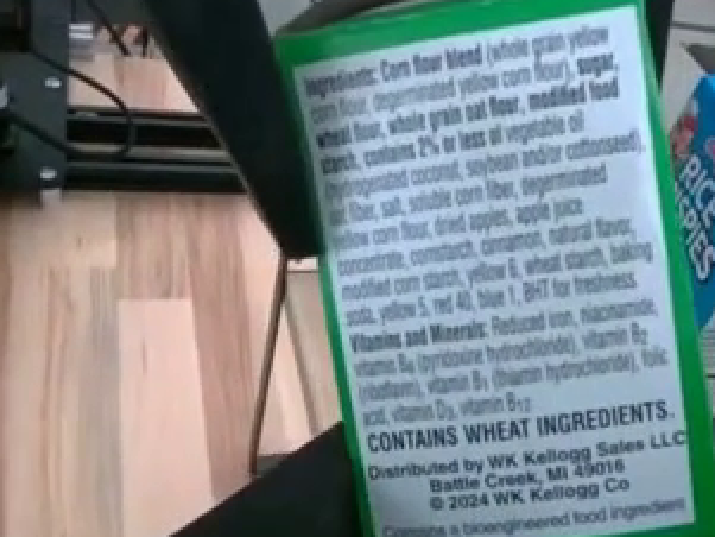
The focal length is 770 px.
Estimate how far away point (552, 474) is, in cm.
8.5
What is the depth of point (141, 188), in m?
0.55
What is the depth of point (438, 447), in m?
0.09
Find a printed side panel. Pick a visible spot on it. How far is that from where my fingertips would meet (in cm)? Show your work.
Where the fingertips would meet: pixel (529, 451), depth ≈ 10.9 cm
Printed side panel: pixel (495, 364), depth ≈ 8.4 cm
Ahead = object depth - fingertip depth = 8.4 - 10.9 = -2.5 cm
Right of the fingertips ≈ -0.6 cm
Down from the fingertips ≈ -1.4 cm
Total distance = √(ahead² + right² + down²) = √((-2.5)² + (-0.6)² + (-1.4)²) = 2.9 cm
